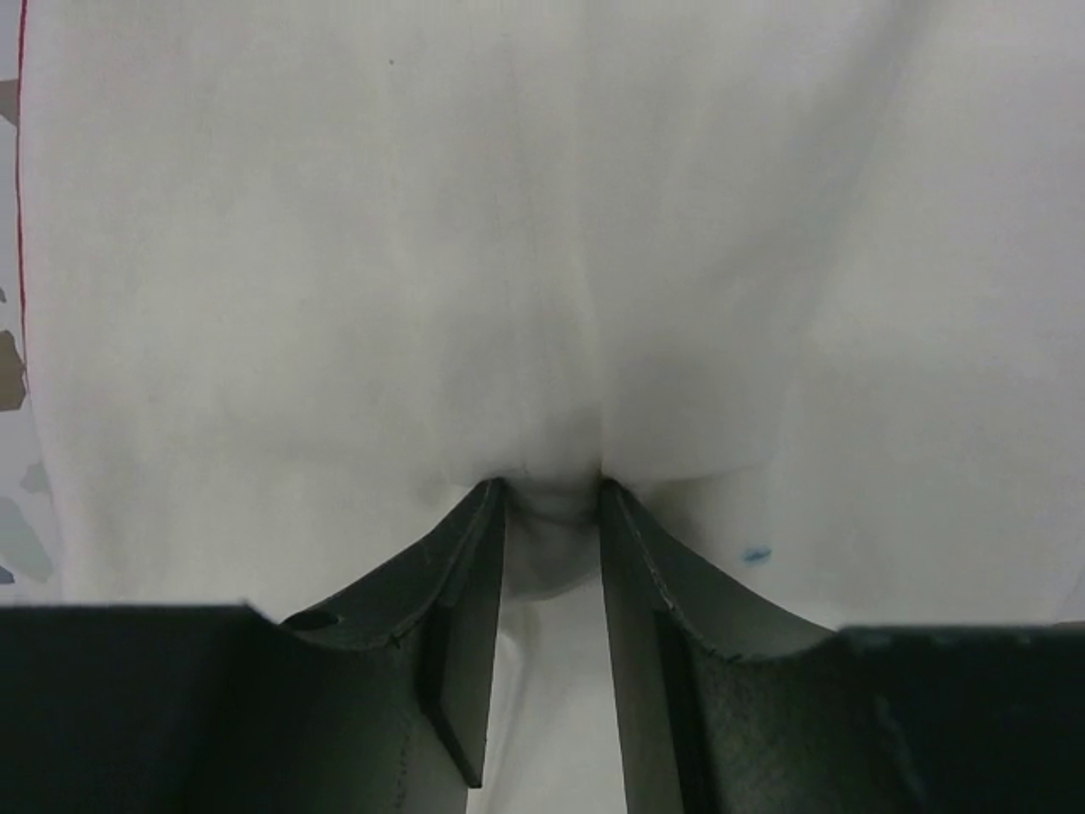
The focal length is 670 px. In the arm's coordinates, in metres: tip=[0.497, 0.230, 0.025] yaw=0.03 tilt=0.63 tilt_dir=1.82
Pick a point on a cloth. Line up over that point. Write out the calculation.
Cloth: at (543, 253)
Where the gripper would land: (554, 487)
Error right in the image ≈ -0.001 m
Error up in the image ≈ 0.053 m
Image right, in the arm's axes = (cos(yaw), sin(yaw)) = (cos(0.03), sin(0.03)) = (1.000, 0.030)
Image up, in the arm's axes = (-sin(yaw), cos(yaw)) = (-0.030, 1.000)
Move = error right × image right + error up × image up = -0.001 × (1.000, 0.030) + 0.053 × (-0.030, 1.000) = (-0.003, 0.053) m
Target = tip + move = (0.497, 0.230) + (-0.003, 0.053) = (0.494, 0.283) m
Distance to move = √((-0.003)² + 0.053²) = 0.053 m
Lined up to begin with (within 0.02 m)? 0.053 ≥ 0.02, so no
